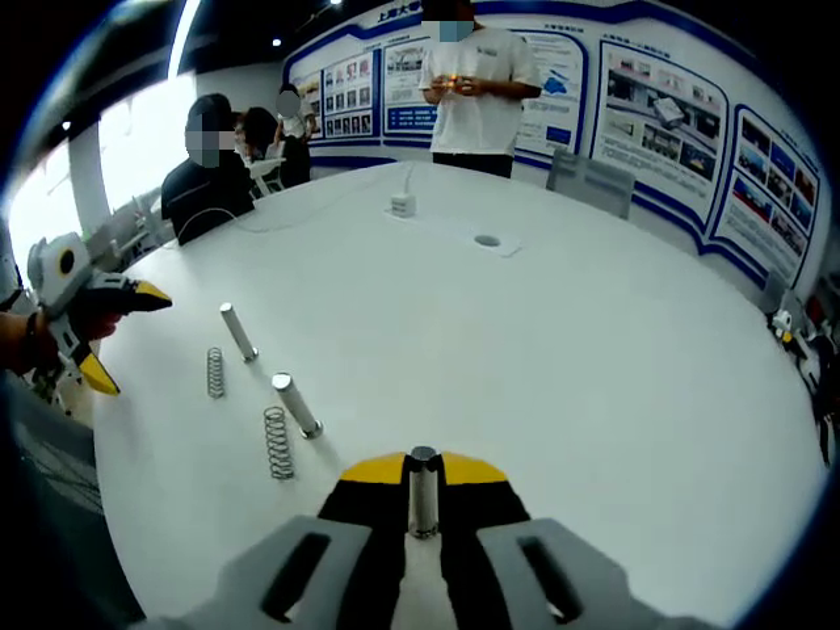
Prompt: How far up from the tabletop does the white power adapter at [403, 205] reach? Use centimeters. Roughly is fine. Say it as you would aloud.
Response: Four centimetres

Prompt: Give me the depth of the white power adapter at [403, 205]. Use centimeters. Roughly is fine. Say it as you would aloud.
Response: Forty-five centimetres

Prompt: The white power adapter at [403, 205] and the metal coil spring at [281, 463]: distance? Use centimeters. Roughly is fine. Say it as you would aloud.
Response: Forty-three centimetres

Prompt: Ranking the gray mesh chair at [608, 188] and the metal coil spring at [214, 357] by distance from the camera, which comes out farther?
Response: The gray mesh chair

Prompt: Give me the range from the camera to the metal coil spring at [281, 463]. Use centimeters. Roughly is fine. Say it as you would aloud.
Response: Fifteen centimetres

